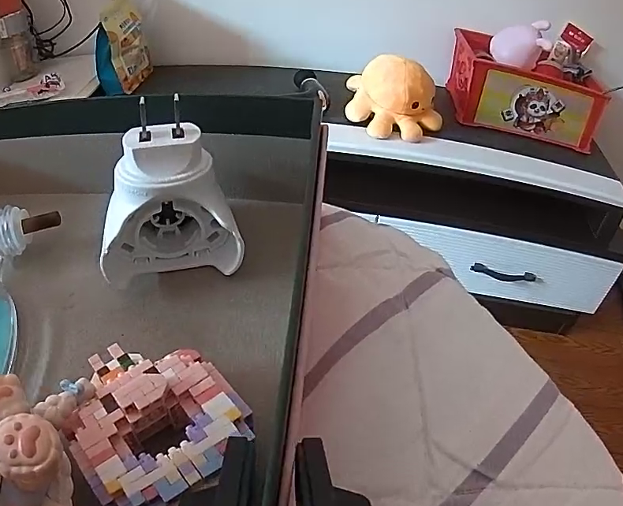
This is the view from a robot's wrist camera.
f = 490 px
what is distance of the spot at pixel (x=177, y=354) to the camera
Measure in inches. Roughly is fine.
6 in
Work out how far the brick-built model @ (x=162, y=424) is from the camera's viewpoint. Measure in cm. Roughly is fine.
13 cm
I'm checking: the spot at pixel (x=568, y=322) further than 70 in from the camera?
Nope
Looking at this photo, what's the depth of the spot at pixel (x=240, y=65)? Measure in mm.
1141 mm
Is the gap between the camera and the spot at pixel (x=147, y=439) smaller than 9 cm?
Nope
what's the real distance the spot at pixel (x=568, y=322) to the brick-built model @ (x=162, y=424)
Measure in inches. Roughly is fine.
46 in
